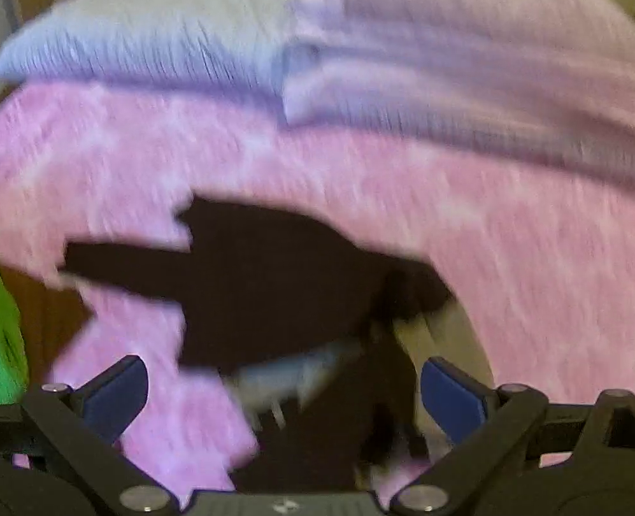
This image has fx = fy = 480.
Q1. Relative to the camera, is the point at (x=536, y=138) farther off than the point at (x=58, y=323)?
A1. yes

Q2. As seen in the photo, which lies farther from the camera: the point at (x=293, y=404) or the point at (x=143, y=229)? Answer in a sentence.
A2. The point at (x=143, y=229) is more distant.

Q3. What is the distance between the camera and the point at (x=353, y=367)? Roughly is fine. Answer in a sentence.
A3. That's 47 centimeters.

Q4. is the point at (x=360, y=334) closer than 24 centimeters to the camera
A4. no

